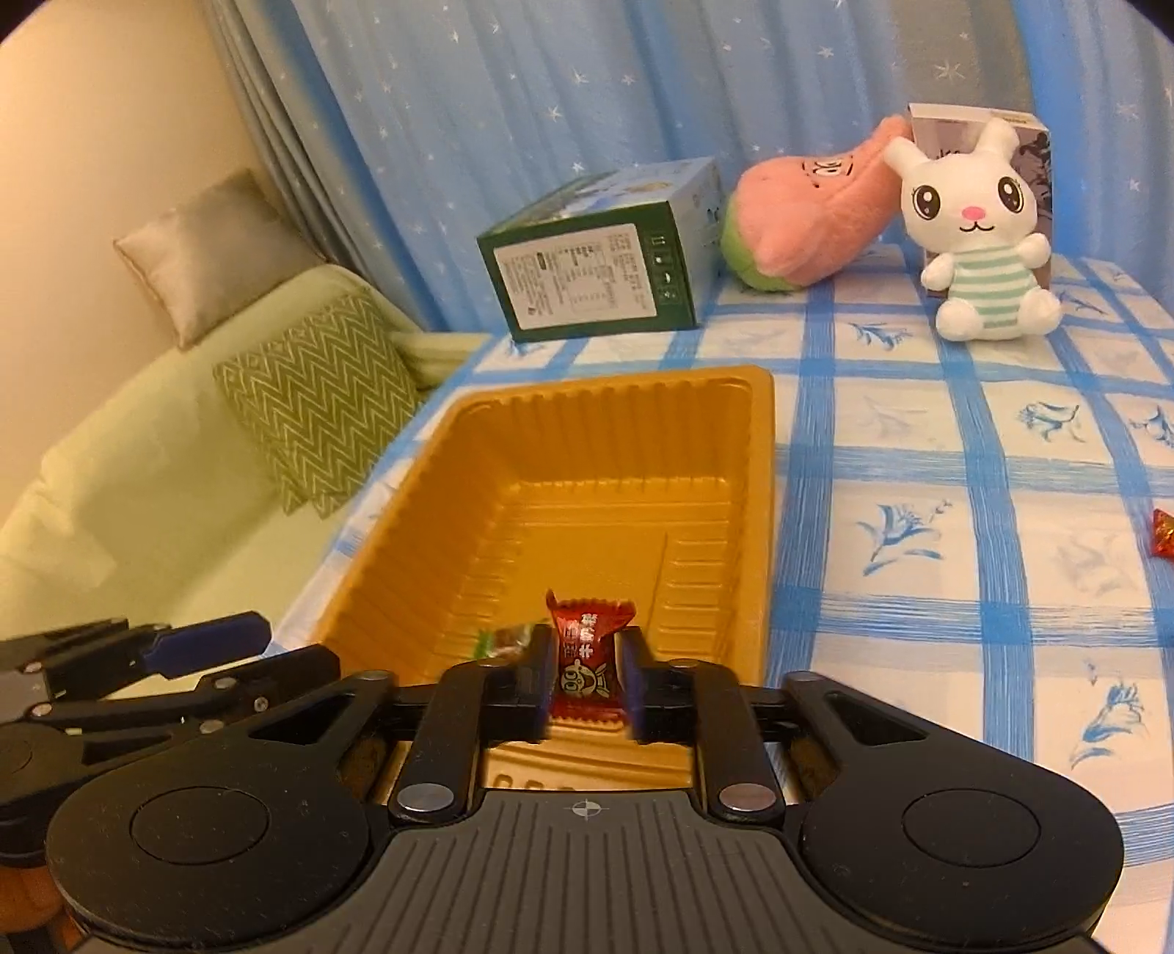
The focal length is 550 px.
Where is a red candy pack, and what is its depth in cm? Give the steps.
Position in the image: (588, 624)
Endpoints: (577, 718), (591, 599)
Size in the image = sqrt((591 - 577)^2 + (718 - 599)^2) = 120 px
True size ≈ 3.1 cm
Depth = focal length * true size / size in the image = 550 * 3.1 / 120 = 14.2 cm
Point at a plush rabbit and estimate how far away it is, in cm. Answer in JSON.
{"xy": [968, 210], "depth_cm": 29.8}
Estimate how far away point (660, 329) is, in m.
0.503
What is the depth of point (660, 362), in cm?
46.4
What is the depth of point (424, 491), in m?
0.328
